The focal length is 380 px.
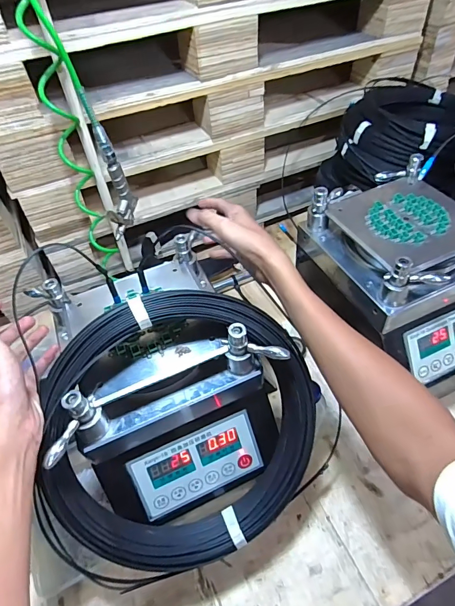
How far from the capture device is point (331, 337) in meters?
0.395

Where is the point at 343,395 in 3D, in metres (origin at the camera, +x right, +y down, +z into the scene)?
(0.117, 0.094, 0.386)

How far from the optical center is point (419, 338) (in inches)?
20.84

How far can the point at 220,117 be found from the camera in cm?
85.8

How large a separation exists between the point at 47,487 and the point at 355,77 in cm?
114.5

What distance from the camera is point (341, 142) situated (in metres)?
0.894

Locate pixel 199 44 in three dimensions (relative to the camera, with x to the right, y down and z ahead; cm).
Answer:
(-5.4, -50.4, 74.6)

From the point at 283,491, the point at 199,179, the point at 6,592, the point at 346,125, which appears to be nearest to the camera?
the point at 6,592

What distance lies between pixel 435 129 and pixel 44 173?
2.522 ft

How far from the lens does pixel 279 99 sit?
0.971 m

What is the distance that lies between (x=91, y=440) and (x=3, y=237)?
2.086ft

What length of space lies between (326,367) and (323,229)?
274 mm

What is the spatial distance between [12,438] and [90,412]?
76 mm

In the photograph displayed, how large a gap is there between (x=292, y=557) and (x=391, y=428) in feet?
0.976

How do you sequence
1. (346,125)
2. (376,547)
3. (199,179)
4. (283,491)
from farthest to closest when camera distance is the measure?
(199,179) > (346,125) > (376,547) > (283,491)

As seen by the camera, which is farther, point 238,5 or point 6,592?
point 238,5

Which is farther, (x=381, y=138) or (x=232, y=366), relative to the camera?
(x=381, y=138)

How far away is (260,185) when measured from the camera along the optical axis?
102.2cm

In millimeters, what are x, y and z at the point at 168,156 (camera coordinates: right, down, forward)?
(-135, -335, 872)

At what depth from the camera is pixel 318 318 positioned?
0.404 meters

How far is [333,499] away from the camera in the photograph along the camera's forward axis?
56.3 cm

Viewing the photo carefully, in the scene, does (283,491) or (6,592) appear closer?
(6,592)

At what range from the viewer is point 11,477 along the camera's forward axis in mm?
319
